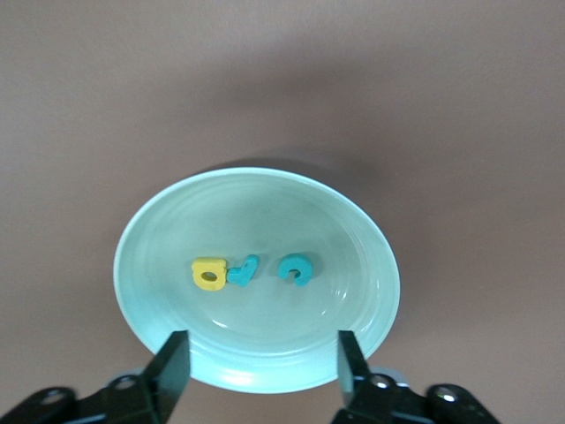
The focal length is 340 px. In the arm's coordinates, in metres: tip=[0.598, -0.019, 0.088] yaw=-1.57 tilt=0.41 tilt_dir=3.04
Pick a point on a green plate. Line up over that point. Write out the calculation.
Green plate: pixel (265, 212)
Where the gripper would land: (275, 246)
Offset right in the image: about -0.006 m
Offset up in the image: about 0.027 m
Image right, in the arm's axes = (cos(yaw), sin(yaw)) = (cos(-1.57), sin(-1.57)) = (0.001, -1.000)
Image up, in the arm's axes = (-sin(yaw), cos(yaw)) = (1.000, 0.001)
Move = offset right * image right + offset up * image up = -0.006 * (0.001, -1.000) + 0.027 * (1.000, 0.001) = (0.027, 0.006) m
New position = tip + move = (0.598, -0.019) + (0.027, 0.006) = (0.625, -0.013) m
Distance to move = sqrt(0.027^2 + 0.006^2) = 0.028 m
Lined up to begin with (within 0.02 m)? 0.028 >= 0.02, so no
